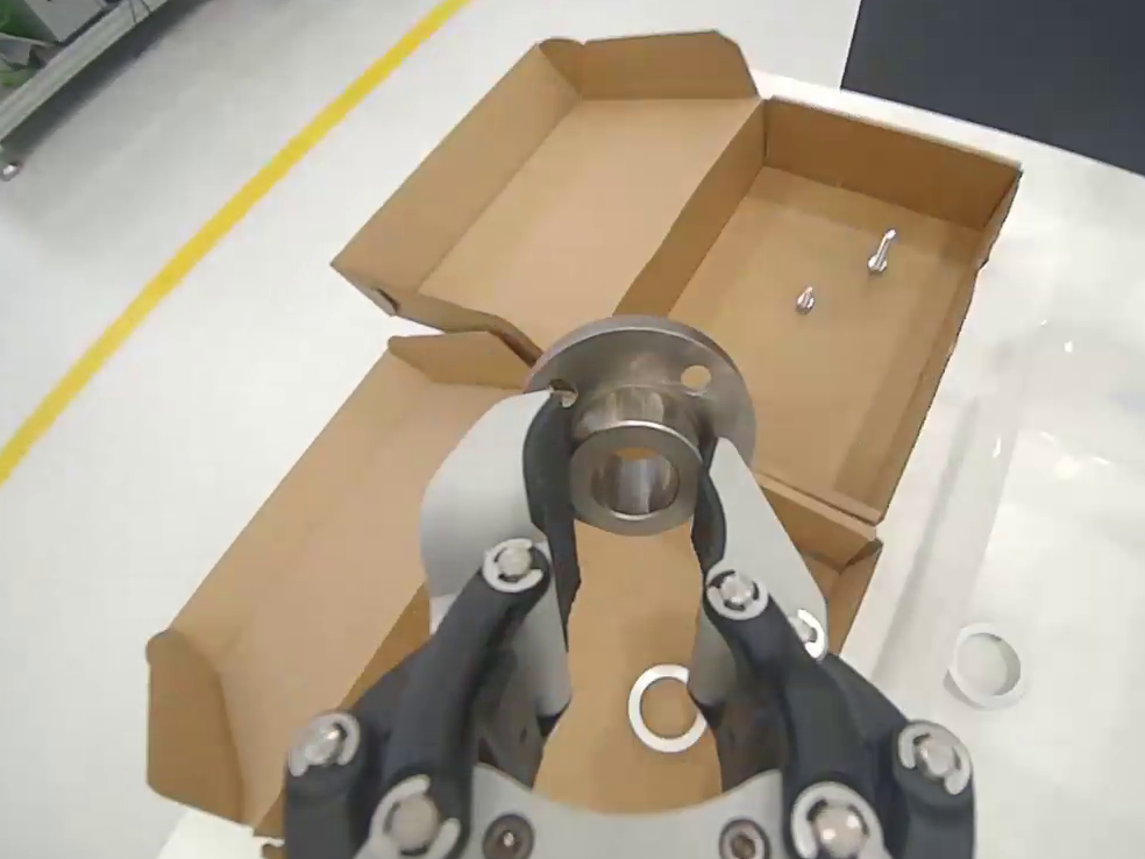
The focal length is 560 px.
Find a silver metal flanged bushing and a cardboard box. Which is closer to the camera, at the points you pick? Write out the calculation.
Silver metal flanged bushing: at (651, 390), depth: about 11.8 cm
Cardboard box: at (620, 172), depth: about 47.8 cm
Compare the depths: 11.8 < 47.8
Closer: silver metal flanged bushing
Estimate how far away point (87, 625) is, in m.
1.17
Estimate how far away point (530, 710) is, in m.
0.09
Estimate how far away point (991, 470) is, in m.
0.39
